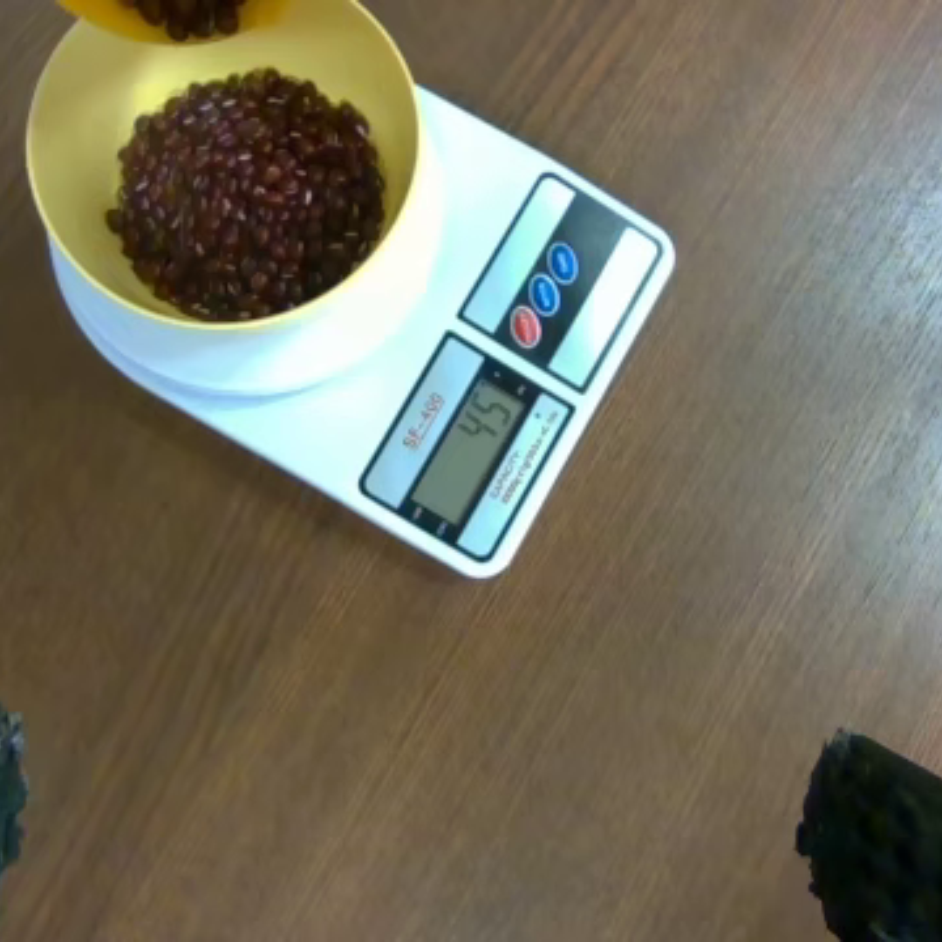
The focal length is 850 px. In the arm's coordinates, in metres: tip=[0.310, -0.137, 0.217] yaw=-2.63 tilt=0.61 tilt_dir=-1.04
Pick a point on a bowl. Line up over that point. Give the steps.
Bowl: at (116, 77)
Where the gripper would land: (432, 653)
Offset right in the image ≈ -0.106 m
Offset up in the image ≈ 0.189 m
Image right, in the arm's axes = (cos(yaw), sin(yaw)) = (cos(-2.63), sin(-2.63)) = (-0.872, -0.490)
Image up, in the arm's axes = (-sin(yaw), cos(yaw)) = (0.490, -0.872)
Move = offset right × image right + offset up × image up = -0.106 × (-0.872, -0.490) + 0.189 × (0.490, -0.872) = (0.185, -0.113) m
Goal = tip + move = (0.310, -0.137) + (0.185, -0.113) = (0.495, -0.250) m
Length of the move = √(0.185² + (-0.113)²) = 0.217 m
Lined up before the move (within 0.02 m)? 0.217 ≥ 0.02, so no
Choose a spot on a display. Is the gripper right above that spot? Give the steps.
Display: at (446, 488)
Where the gripper would land: (432, 653)
Offset right in the image ≈ 0.004 m
Offset up in the image ≈ 0.060 m
Image right, in the arm's axes = (cos(yaw), sin(yaw)) = (cos(-2.63), sin(-2.63)) = (-0.872, -0.490)
Image up, in the arm's axes = (-sin(yaw), cos(yaw)) = (0.490, -0.872)
Move = offset right × image right + offset up × image up = 0.004 × (-0.872, -0.490) + 0.060 × (0.490, -0.872) = (0.026, -0.054) m
Goal = tip + move = (0.310, -0.137) + (0.026, -0.054) = (0.336, -0.191) m
Length of the move = √(0.026² + (-0.054)²) = 0.060 m
Lined up (within 0.02 m)? 0.060 ≥ 0.02, so no
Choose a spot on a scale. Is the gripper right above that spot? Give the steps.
Scale: at (417, 404)
Where the gripper would land: (432, 653)
Offset right in the image ≈ -0.007 m
Offset up in the image ≈ 0.090 m
Image right, in the arm's axes = (cos(yaw), sin(yaw)) = (cos(-2.63), sin(-2.63)) = (-0.872, -0.490)
Image up, in the arm's axes = (-sin(yaw), cos(yaw)) = (0.490, -0.872)
Move = offset right × image right + offset up × image up = -0.007 × (-0.872, -0.490) + 0.090 × (0.490, -0.872) = (0.050, -0.075) m
Goal = tip + move = (0.310, -0.137) + (0.050, -0.075) = (0.360, -0.212) m
Length of the move = √(0.050² + (-0.075)²) = 0.090 m
Lined up (within 0.02 m)? 0.090 ≥ 0.02, so no
